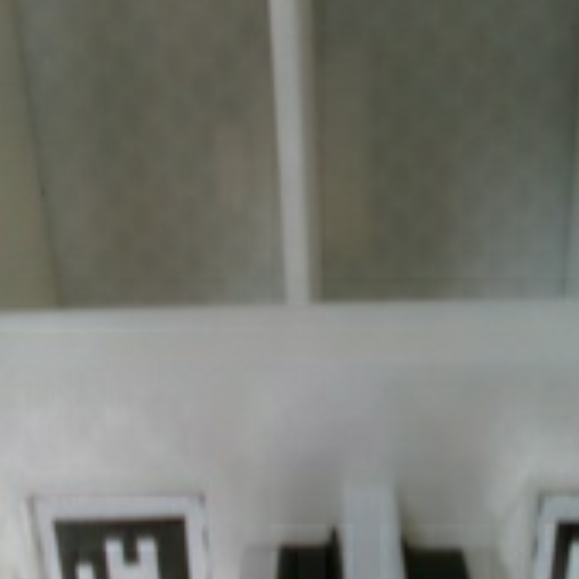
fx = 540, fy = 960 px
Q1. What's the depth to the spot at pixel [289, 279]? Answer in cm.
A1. approximately 8.7 centimetres

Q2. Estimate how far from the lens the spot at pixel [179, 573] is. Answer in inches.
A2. approximately 2.9 inches

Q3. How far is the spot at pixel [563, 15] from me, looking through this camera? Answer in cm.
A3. approximately 11.3 centimetres

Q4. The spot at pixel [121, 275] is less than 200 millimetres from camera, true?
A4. yes

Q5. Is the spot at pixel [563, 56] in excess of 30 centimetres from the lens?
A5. no

